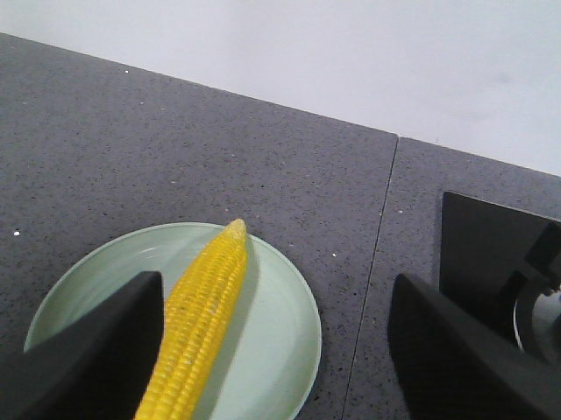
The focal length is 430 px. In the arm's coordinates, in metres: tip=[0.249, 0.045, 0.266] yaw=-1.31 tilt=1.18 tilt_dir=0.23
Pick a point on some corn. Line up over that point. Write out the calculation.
Corn: at (202, 301)
Where the gripper would land: below the picture
Gap right in the picture ≈ -0.038 m
Gap up in the picture ≈ 0.094 m
Picture right, in the arm's axes = (cos(yaw), sin(yaw)) = (cos(-1.31), sin(-1.31)) = (0.258, -0.966)
Picture up, in the arm's axes = (-sin(yaw), cos(yaw)) = (0.966, 0.258)
Move = gap right * picture right + gap up * picture up = -0.038 * (0.258, -0.966) + 0.094 * (0.966, 0.258) = (0.081, 0.061) m
New position = tip + move = (0.249, 0.045) + (0.081, 0.061) = (0.330, 0.106) m
Distance to move = sqrt(0.081^2 + 0.061^2) = 0.101 m
Lined up already (within 0.02 m)? 0.101 >= 0.02, so no
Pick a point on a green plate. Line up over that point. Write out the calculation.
Green plate: at (261, 378)
Where the gripper would land: below the picture
Gap right in the picture ≈ 0.005 m
Gap up in the picture ≈ 0.064 m
Picture right, in the arm's axes = (cos(yaw), sin(yaw)) = (cos(-1.31), sin(-1.31)) = (0.258, -0.966)
Picture up, in the arm's axes = (-sin(yaw), cos(yaw)) = (0.966, 0.258)
Move = gap right * picture right + gap up * picture up = 0.005 * (0.258, -0.966) + 0.064 * (0.966, 0.258) = (0.063, 0.012) m
New position = tip + move = (0.249, 0.045) + (0.063, 0.012) = (0.312, 0.057) m
Distance to move = sqrt(0.063^2 + 0.012^2) = 0.064 m
Lined up already (within 0.02 m)? 0.064 >= 0.02, so no
